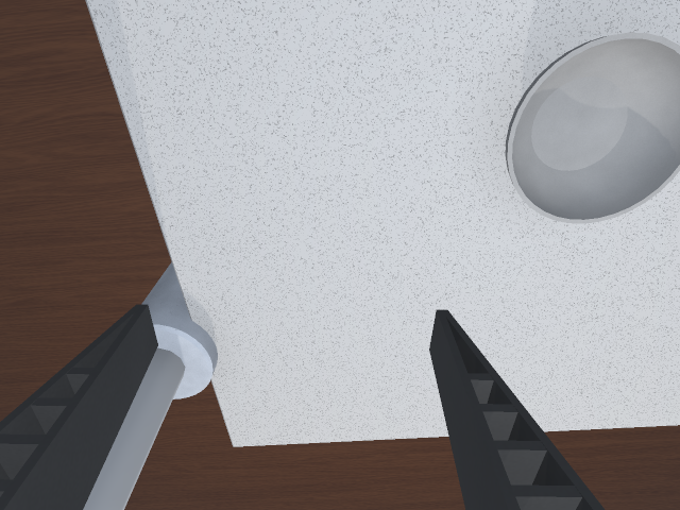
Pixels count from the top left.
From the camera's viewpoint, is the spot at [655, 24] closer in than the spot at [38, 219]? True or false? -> True.
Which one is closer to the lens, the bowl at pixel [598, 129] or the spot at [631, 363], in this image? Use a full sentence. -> Depth-wise, of the bowl at pixel [598, 129] and the spot at [631, 363], the nearer is the bowl at pixel [598, 129].
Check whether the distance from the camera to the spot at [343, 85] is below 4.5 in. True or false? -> False.
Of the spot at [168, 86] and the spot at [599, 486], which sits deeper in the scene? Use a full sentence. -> Measured from the camera, the farther of the spot at [168, 86] and the spot at [599, 486] is the spot at [599, 486].
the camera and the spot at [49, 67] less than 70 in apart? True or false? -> True.
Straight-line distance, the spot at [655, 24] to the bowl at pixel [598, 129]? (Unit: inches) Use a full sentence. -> The Euclidean distance from the spot at [655, 24] to the bowl at pixel [598, 129] measures 2.6 in.
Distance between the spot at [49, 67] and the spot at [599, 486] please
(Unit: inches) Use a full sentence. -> The spot at [599, 486] lies at a distance from the spot at [49, 67] of about 84.1 in.
